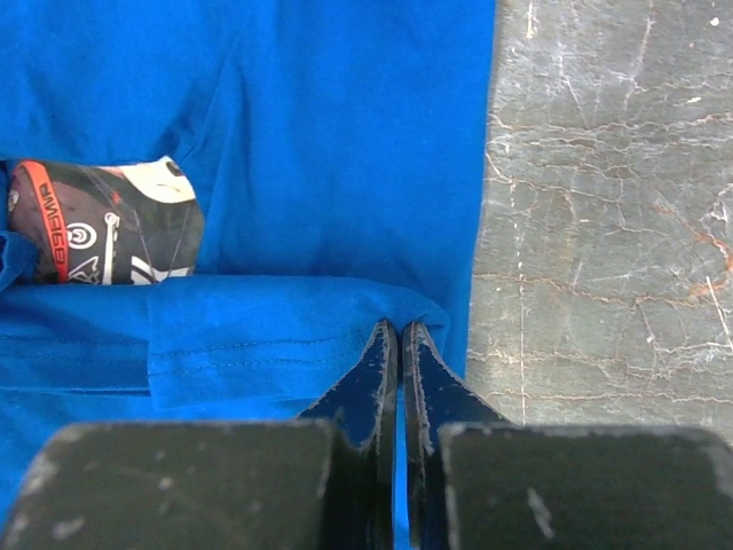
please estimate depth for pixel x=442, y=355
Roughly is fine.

19 cm

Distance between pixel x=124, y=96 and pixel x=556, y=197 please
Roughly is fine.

16 cm

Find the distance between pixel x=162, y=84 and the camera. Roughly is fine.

18 cm

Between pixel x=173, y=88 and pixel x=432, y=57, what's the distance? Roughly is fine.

9 cm

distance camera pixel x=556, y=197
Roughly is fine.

18 cm

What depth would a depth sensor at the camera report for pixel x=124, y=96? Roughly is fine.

18 cm

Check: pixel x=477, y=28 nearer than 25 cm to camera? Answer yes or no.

yes

